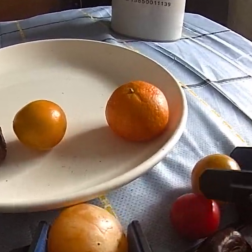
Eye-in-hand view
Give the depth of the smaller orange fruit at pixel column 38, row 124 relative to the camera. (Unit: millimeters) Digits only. 157
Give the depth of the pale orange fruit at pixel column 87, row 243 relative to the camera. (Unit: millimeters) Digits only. 94
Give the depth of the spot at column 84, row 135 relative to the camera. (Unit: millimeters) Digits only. 196
